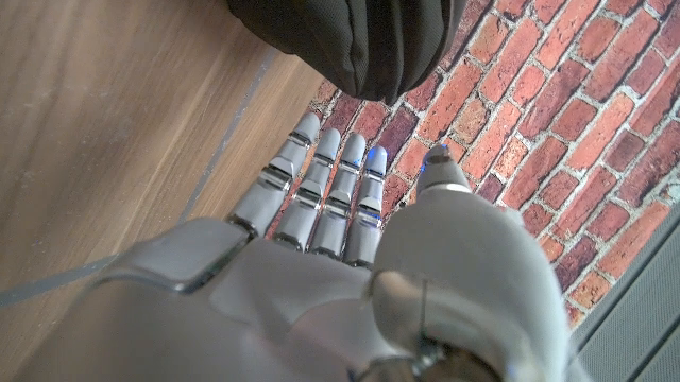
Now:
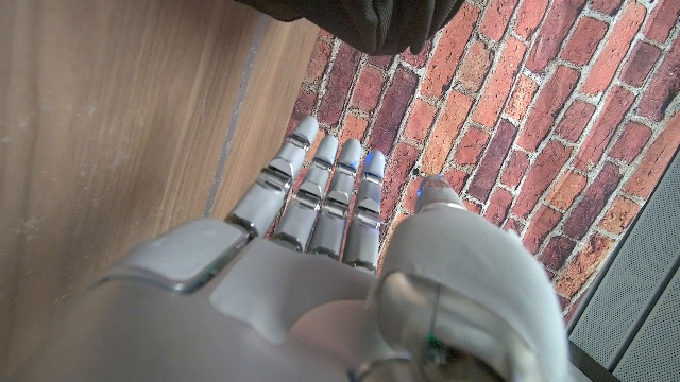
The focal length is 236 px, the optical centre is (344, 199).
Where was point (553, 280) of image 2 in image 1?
hidden
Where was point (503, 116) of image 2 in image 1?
[491, 171]
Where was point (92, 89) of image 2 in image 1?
[109, 78]
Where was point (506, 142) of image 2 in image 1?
[491, 196]
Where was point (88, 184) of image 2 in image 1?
[87, 151]
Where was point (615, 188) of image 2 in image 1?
[590, 262]
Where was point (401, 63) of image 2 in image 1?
[404, 103]
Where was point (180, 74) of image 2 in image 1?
[189, 77]
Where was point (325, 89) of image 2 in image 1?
[331, 111]
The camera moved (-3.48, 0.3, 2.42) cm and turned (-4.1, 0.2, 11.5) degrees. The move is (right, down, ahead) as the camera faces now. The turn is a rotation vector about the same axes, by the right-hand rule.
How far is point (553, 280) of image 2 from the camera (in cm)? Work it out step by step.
Same point in image 1: hidden, so can't triangulate
Depth ≈ 65.3 cm
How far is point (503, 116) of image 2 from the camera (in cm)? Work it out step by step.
Same point in image 1: (491, 171)
Lens distortion: small
With the camera's turn undone = (491, 171) rotated by (4.1, -0.2, -11.5) degrees = (482, 125)
Shift in x = 482 - 503 = -21 px
Pixels from centre = 482 - 344 = 138 px
Depth = (focal length * move right - pixels from centre * move ahead) / shift = (236 * (-3.48) - 138 * 2.42) / (-21) = (-821.28 - 333.96) / (-21) = -1155.24 / (-21) = 55.0 cm
